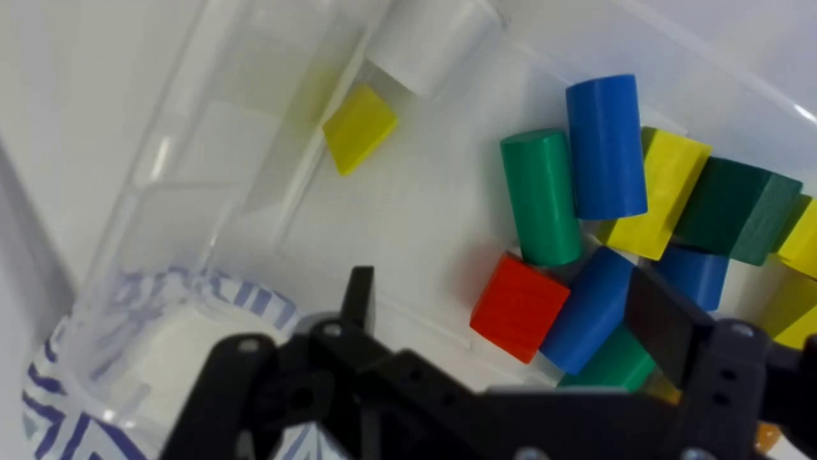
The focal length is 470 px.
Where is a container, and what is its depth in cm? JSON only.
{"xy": [239, 206], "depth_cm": 23.8}
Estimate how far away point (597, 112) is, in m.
0.201
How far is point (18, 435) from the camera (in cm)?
26.4
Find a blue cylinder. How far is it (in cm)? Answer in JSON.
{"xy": [602, 99], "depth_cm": 19.9}
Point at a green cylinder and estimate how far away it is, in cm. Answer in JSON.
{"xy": [534, 151], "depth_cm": 20.7}
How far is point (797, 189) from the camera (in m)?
0.206
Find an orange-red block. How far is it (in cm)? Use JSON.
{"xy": [523, 298], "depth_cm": 22.5}
